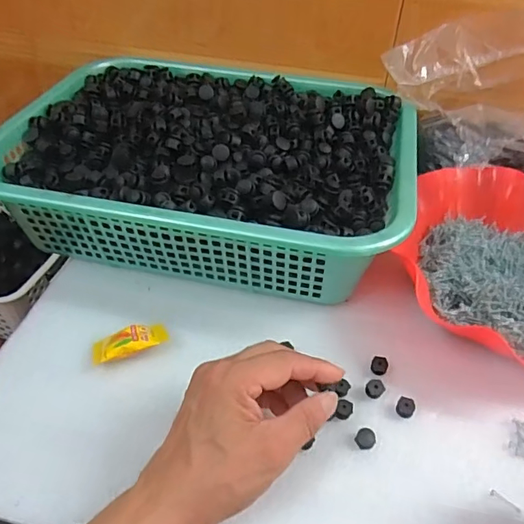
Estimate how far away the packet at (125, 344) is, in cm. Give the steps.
Edge pixels: (91, 357), (165, 327)
Actual span ≈ 6.5 cm
Span in the image = sqrt((165 - 91)^2 + (357 - 327)^2) = 80 px
Focal length ≈ 490 px
Depth = focal length * actual span / span in the image = 490 * 6.5 / 80 = 39.8 cm
